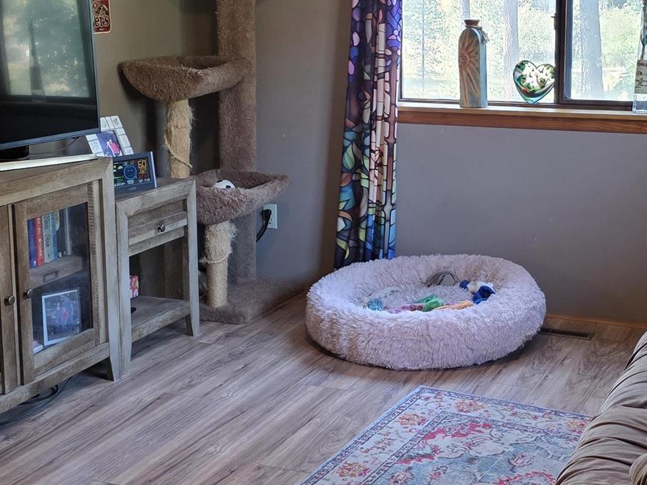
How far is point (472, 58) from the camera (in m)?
4.713
